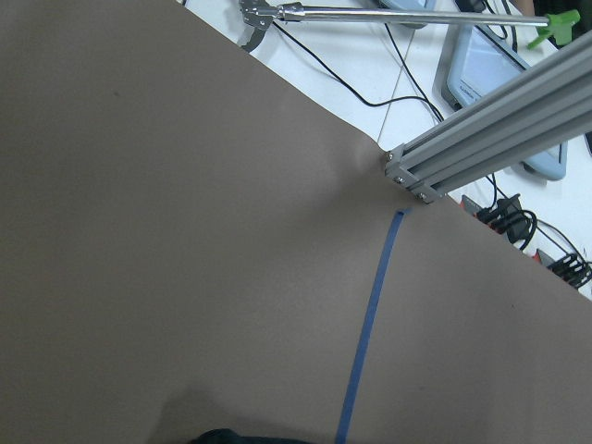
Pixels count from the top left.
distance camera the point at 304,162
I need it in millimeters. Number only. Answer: 408
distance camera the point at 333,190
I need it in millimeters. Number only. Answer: 415
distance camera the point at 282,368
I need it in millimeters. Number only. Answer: 337
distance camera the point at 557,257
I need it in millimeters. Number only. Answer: 721
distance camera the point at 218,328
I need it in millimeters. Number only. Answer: 322
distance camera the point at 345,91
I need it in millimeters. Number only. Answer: 618
